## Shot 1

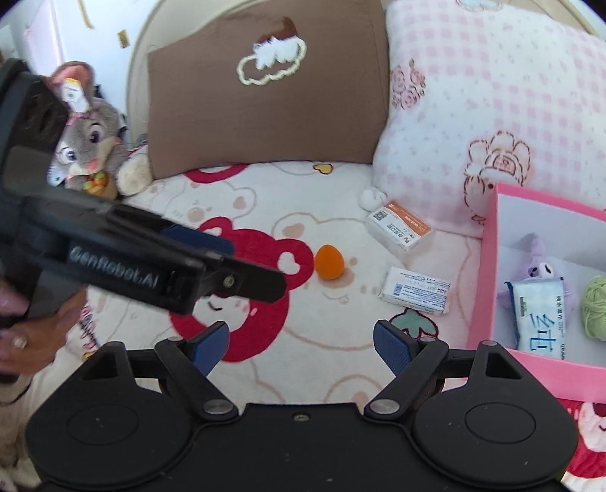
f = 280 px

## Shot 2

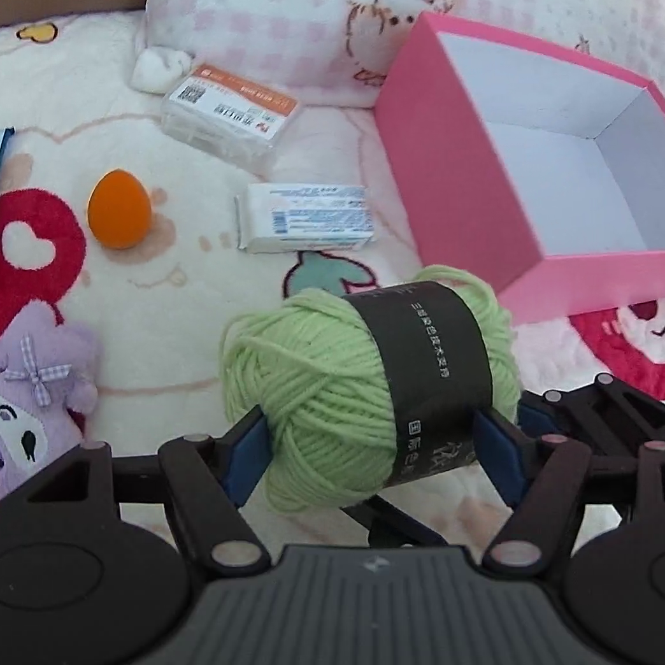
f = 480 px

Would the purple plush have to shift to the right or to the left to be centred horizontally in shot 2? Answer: Right
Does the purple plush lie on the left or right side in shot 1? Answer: Right
